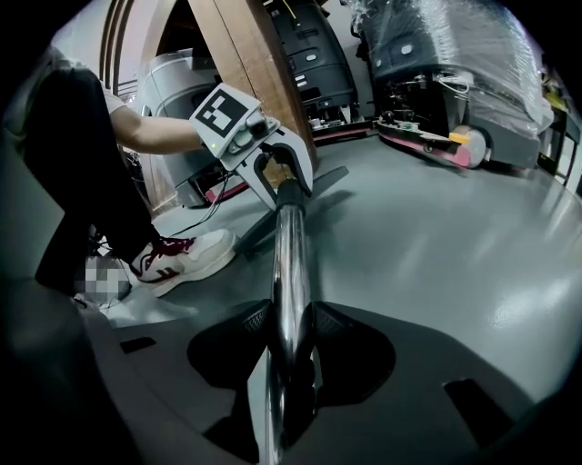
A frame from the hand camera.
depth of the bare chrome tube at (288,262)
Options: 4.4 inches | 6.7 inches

4.4 inches

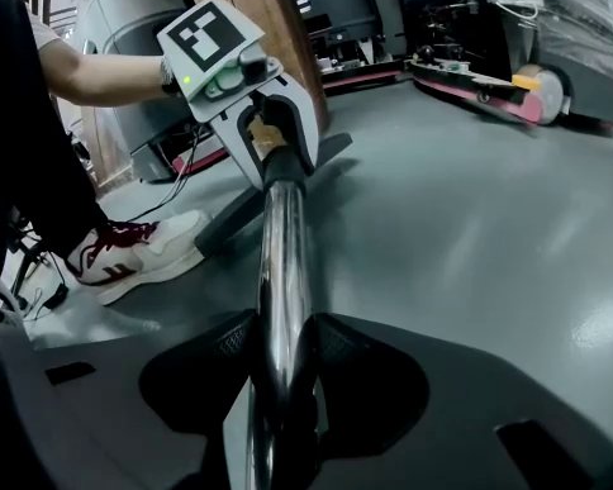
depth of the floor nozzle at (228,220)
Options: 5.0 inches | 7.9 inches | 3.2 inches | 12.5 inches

7.9 inches

